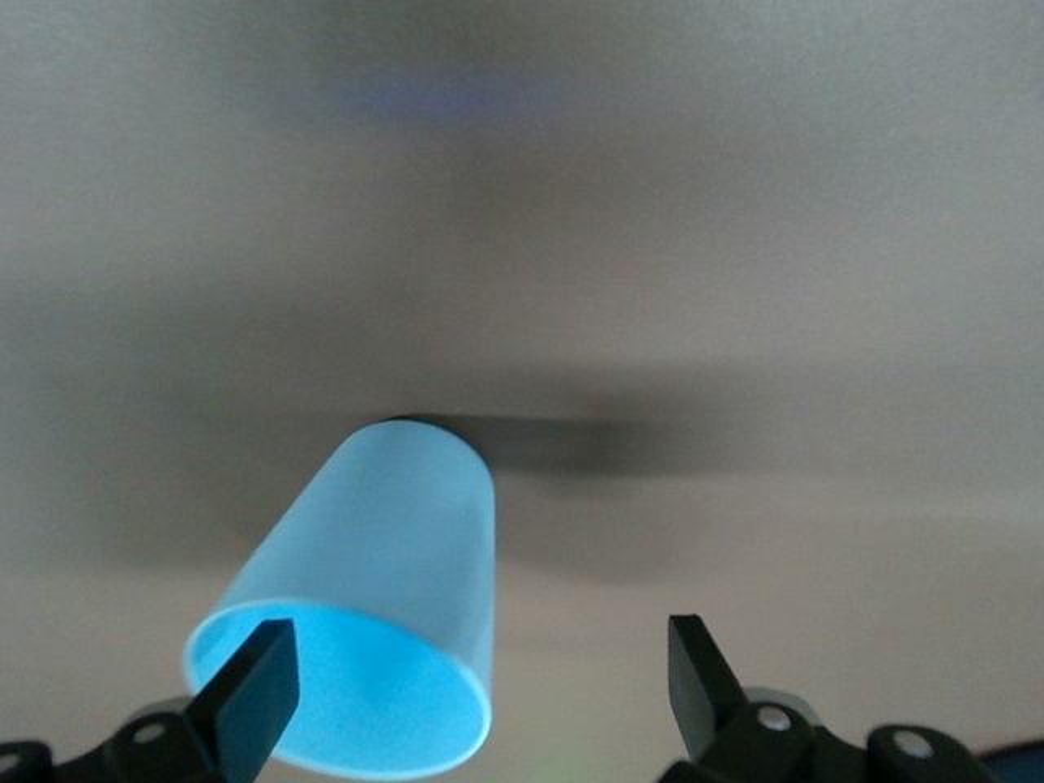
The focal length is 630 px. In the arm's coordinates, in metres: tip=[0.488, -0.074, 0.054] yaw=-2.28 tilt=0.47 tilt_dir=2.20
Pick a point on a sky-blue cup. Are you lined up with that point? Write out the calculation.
Sky-blue cup: pixel (376, 561)
Going straight down, the gripper lands at: (484, 623)
Offset right in the picture ≈ -0.025 m
Offset up in the picture ≈ 0.023 m
Picture right, in the arm's axes = (cos(yaw), sin(yaw)) = (cos(-2.28), sin(-2.28)) = (-0.651, -0.759)
Picture up, in the arm's axes = (-sin(yaw), cos(yaw)) = (0.759, -0.651)
Move = offset right × picture right + offset up × picture up = -0.025 × (-0.651, -0.759) + 0.023 × (0.759, -0.651) = (0.034, 0.004) m
Goal = tip + move = (0.488, -0.074) + (0.034, 0.004) = (0.522, -0.070) m
Distance to move = √(0.034² + 0.004²) = 0.034 m
Lined up (within 0.02 m)? 0.034 ≥ 0.02, so no
